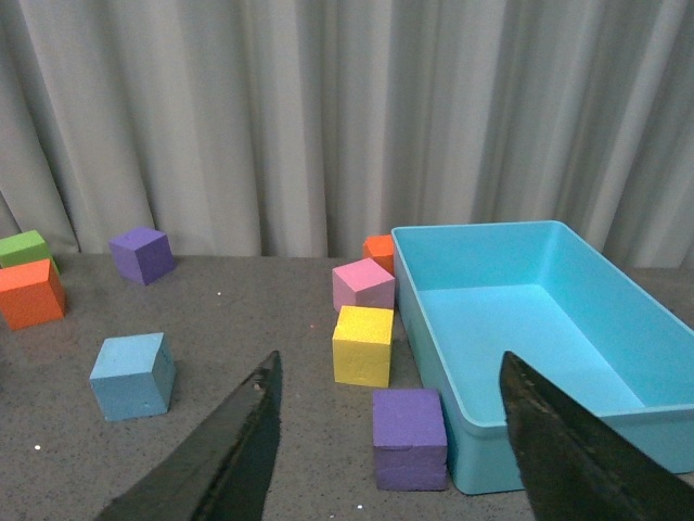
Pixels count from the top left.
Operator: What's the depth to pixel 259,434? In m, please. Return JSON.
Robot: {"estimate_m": 0.079}
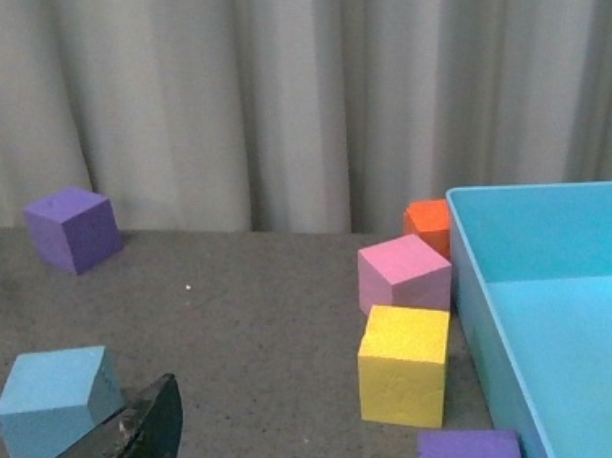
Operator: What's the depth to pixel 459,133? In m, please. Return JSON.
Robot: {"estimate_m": 0.695}
